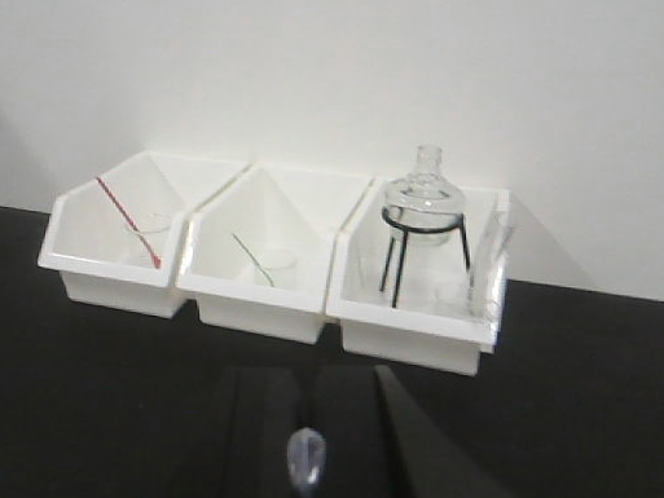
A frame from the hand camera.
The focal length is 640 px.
What depth does the camera see the spot at 599,417 at?
The depth is 557 millimeters.
What depth does the camera see the spot at 513,361 at?
The depth is 626 millimeters.
What depth does the camera see the spot at 513,458 at?
The depth is 511 millimeters.
What depth does the camera see the spot at 489,123 at?
The depth is 706 millimeters.
What depth does the camera see the spot at 240,83 at?
The depth is 760 millimeters.
